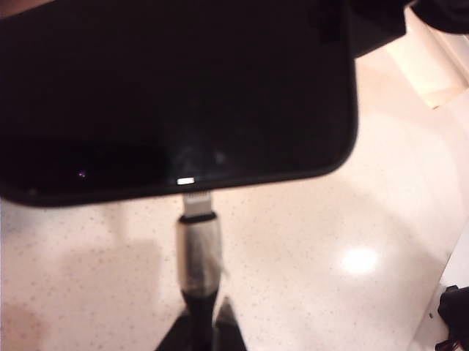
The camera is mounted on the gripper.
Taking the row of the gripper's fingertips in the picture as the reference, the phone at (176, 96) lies above it.
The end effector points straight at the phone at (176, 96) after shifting 0.3 cm to the left and 6.2 cm up.
